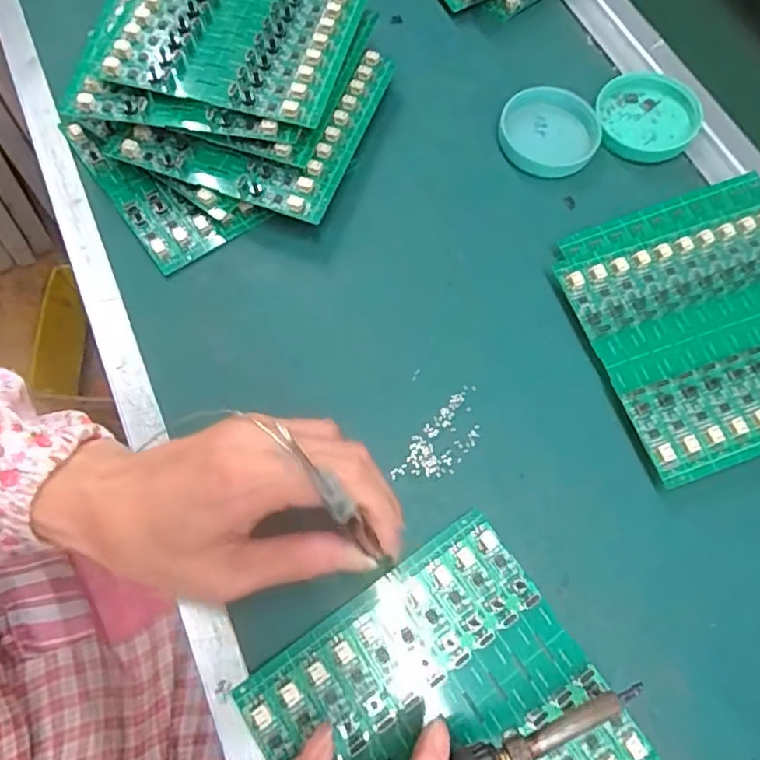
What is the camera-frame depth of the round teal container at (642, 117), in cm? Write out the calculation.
Edges: (595, 115), (703, 115)
True span across the line of sight ≈ 7.2 cm
Span in the image = 703 - 595 = 108 px
Focal length ≈ 600 px
Distance = focal length × true span / span in the image = 600 × 7.2 / 108 = 40.0 cm
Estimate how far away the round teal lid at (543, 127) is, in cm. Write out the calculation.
Edges: (497, 132), (601, 132)
True span across the line of sight ≈ 6.8 cm
Span in the image = 601 - 497 = 104 px
Distance = focal length × true span / span in the image = 600 × 6.8 / 104 = 39.2 cm
